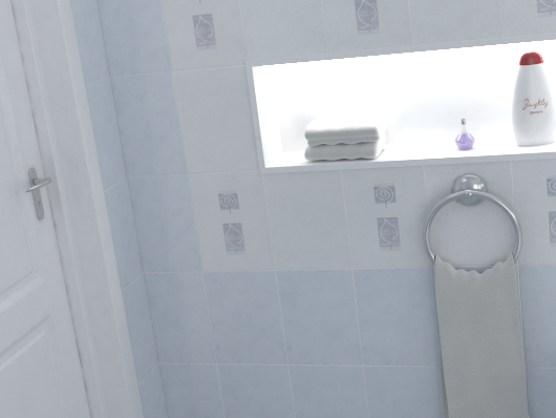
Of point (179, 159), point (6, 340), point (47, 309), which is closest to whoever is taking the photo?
point (6, 340)

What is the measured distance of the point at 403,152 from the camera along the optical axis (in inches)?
113

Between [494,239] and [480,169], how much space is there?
22cm

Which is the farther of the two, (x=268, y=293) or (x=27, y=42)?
(x=268, y=293)

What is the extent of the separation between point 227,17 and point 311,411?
1318mm

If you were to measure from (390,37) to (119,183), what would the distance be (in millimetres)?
988

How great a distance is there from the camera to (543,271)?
2755 millimetres

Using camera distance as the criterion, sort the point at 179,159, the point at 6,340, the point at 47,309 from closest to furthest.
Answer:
1. the point at 6,340
2. the point at 47,309
3. the point at 179,159

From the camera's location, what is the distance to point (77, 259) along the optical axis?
2866 mm

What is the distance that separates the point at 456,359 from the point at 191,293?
2.94 ft

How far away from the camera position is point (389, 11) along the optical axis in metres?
2.66

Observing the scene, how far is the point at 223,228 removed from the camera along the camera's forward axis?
3010 millimetres

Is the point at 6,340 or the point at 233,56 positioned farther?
the point at 233,56

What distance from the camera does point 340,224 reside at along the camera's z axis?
2.89m

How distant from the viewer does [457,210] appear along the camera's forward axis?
9.10 feet

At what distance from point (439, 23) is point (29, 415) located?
1614 mm

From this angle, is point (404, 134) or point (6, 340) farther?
point (404, 134)

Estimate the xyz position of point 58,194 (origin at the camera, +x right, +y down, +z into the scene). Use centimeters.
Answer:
(-66, -4, 279)

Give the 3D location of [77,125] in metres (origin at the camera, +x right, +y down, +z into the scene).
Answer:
(-0.59, -0.25, 2.74)

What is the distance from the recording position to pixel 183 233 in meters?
3.06

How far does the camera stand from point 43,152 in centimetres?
276

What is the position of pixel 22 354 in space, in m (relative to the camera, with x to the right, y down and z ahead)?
(-0.72, 0.41, 2.65)

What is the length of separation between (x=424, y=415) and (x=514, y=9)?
130 centimetres
